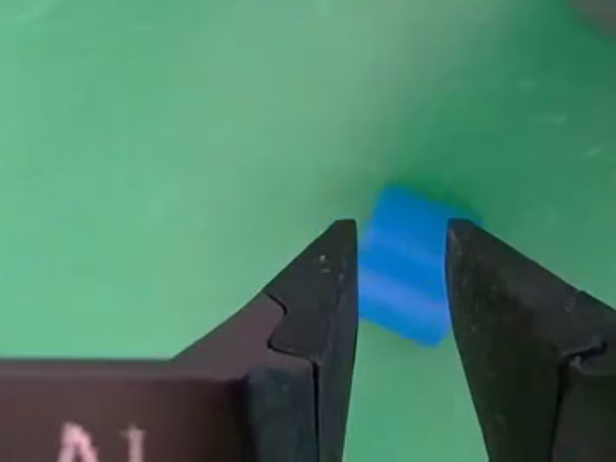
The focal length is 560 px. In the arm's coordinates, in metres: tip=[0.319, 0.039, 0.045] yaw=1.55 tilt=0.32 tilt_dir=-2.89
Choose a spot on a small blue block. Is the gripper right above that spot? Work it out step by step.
Small blue block: at (404, 261)
Going straight down, the gripper lands at: (401, 229)
Offset right in the picture ~ 0.001 m
Offset up in the picture ~ -0.008 m
Picture right, in the arm's axes = (cos(yaw), sin(yaw)) = (cos(1.55), sin(1.55)) = (0.021, 1.000)
Picture up, in the arm's axes = (-sin(yaw), cos(yaw)) = (-1.000, 0.021)
Move = offset right * picture right + offset up * picture up = 0.001 * (0.021, 1.000) + (-0.008) * (-1.000, 0.021) = (0.008, 0.001) m
Target = tip + move = (0.319, 0.039) + (0.008, 0.001) = (0.327, 0.040) m
Distance to move = sqrt(0.008**2 + 0.001**2) = 0.008 m
Lined up (within 0.02 m)? 0.008 < 0.02, so yes
